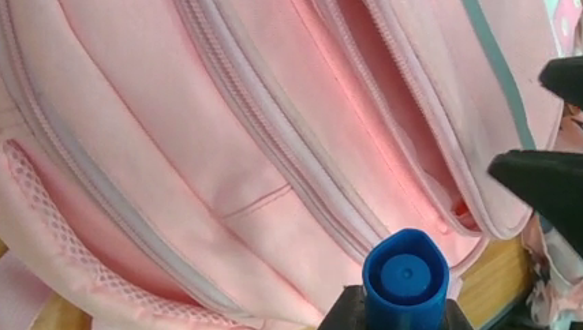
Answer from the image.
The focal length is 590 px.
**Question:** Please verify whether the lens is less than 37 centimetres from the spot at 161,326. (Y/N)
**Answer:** Y.

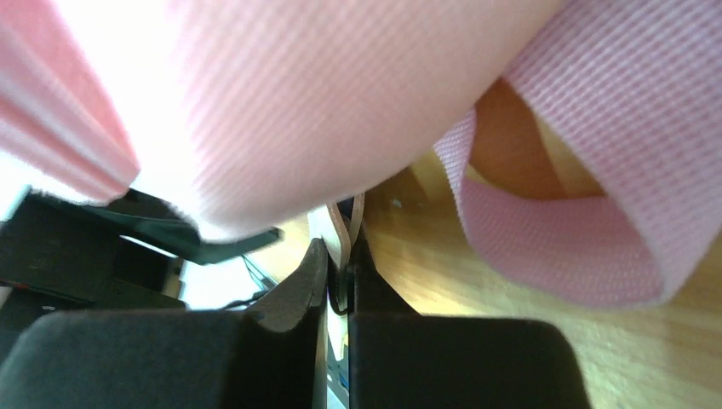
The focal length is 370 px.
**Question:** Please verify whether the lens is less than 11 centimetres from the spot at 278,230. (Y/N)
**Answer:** N.

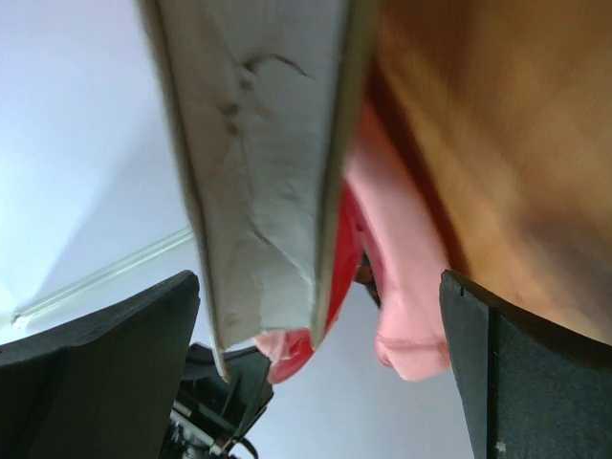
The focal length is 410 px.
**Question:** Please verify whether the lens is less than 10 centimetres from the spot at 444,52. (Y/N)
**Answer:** N.

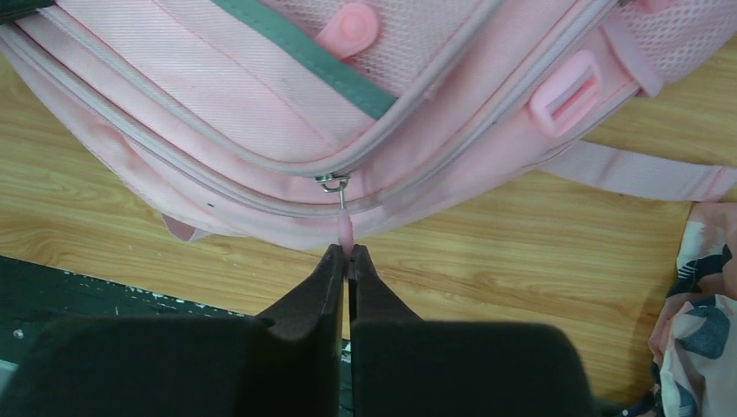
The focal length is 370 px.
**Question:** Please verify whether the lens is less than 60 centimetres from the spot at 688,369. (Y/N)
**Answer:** Y.

